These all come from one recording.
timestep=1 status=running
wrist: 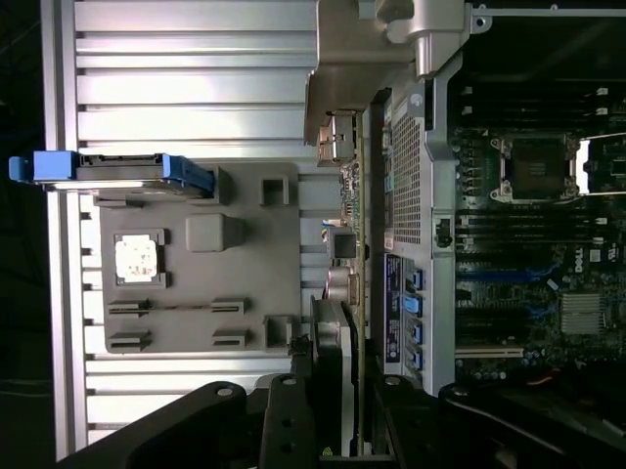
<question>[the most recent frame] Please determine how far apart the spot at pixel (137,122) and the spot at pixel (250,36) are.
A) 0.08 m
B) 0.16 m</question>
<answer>B) 0.16 m</answer>
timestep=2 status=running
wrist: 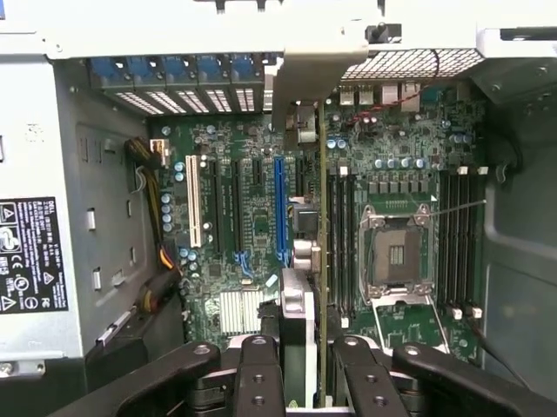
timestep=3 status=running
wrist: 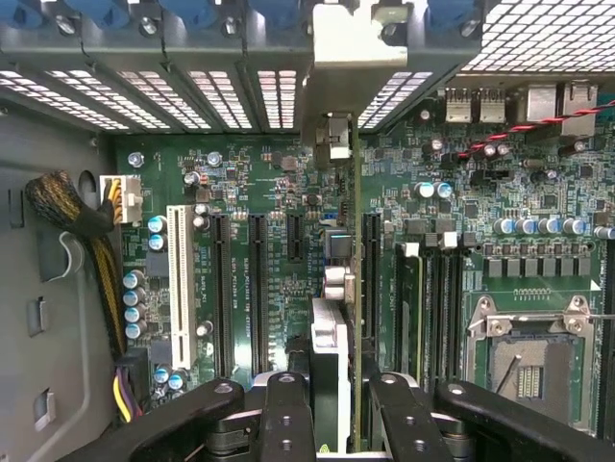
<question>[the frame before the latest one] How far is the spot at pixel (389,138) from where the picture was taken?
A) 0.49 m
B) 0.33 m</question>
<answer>B) 0.33 m</answer>
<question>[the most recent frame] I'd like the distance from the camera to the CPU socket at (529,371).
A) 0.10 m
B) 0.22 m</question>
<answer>B) 0.22 m</answer>
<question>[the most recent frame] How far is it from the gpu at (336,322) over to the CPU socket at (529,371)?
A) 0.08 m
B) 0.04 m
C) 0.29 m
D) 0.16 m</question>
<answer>D) 0.16 m</answer>
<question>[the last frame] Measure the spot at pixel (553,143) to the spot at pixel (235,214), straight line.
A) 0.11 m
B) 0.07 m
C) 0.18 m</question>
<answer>C) 0.18 m</answer>
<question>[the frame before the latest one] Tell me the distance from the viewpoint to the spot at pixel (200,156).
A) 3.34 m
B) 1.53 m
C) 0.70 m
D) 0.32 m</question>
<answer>D) 0.32 m</answer>
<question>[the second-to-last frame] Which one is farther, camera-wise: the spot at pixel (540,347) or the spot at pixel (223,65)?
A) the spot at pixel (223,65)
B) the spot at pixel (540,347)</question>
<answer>B) the spot at pixel (540,347)</answer>
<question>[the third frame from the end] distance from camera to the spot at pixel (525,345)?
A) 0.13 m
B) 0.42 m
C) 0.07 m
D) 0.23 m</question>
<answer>B) 0.42 m</answer>
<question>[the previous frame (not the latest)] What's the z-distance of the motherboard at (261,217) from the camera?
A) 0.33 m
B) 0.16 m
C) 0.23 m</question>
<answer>A) 0.33 m</answer>
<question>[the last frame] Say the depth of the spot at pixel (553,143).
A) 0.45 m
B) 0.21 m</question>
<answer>B) 0.21 m</answer>
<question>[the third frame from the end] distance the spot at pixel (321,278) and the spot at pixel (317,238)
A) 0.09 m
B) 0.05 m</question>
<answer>B) 0.05 m</answer>
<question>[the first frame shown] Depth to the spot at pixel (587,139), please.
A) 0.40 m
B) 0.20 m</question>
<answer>A) 0.40 m</answer>
